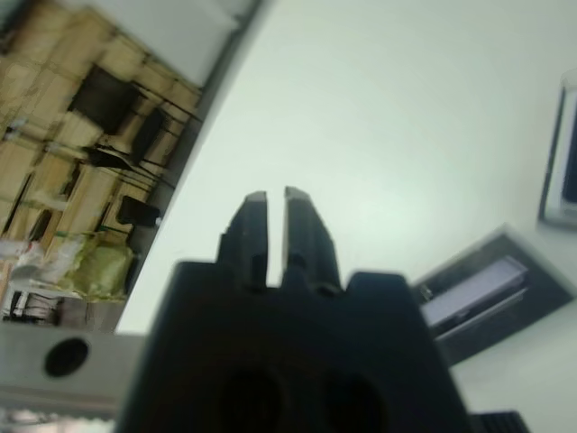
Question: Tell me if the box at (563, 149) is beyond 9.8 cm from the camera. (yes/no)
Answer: yes

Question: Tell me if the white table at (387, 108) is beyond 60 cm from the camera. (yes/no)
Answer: no

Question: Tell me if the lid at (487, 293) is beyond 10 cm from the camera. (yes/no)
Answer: yes

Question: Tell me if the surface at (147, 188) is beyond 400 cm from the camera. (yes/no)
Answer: no

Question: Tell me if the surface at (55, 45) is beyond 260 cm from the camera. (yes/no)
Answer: no

